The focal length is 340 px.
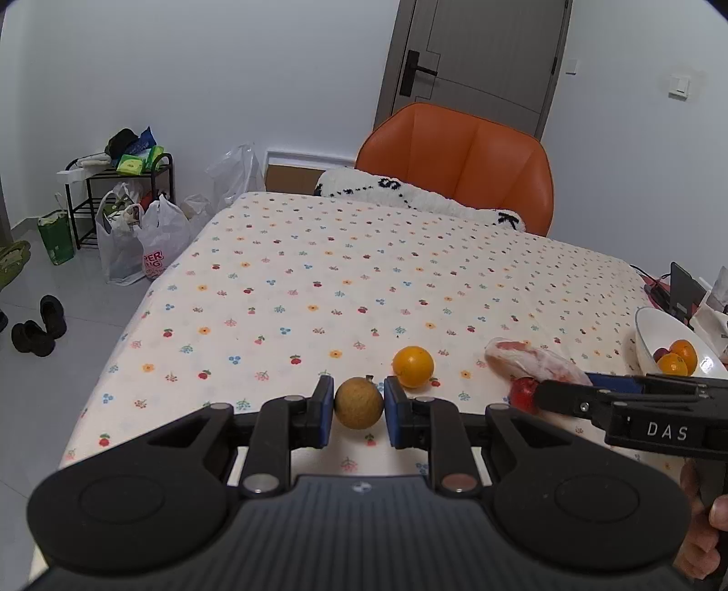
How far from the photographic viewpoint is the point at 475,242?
1.362 feet

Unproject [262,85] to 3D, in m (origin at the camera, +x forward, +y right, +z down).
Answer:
(1.296, -0.464, -1.021)

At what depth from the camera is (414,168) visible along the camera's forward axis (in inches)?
30.63

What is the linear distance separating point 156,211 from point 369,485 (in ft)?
4.601

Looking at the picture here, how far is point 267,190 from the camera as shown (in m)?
1.523

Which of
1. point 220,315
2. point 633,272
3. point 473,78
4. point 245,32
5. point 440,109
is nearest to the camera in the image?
point 220,315

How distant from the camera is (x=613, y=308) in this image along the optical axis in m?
0.353

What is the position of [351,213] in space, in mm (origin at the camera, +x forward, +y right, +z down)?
(417, -13, -114)

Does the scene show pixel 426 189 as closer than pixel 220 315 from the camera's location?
No

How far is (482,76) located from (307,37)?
85.2 centimetres

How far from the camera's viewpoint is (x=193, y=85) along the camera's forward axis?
1236 mm

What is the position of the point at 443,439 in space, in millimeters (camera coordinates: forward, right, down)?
(79, 21, 34)

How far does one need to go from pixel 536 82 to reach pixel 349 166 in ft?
3.645

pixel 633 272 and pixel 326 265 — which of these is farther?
pixel 633 272

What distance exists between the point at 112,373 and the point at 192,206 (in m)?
1.495

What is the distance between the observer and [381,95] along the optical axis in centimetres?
137.0

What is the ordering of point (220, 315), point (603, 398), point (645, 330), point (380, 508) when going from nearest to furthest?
point (380, 508) < point (603, 398) < point (220, 315) < point (645, 330)

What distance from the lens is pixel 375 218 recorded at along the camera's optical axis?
1.361 ft

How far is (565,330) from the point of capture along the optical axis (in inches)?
11.36

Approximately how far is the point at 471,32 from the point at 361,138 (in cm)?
80.0

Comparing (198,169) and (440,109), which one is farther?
(198,169)

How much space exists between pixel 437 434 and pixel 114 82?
2048 millimetres

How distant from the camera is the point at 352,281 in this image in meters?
0.289
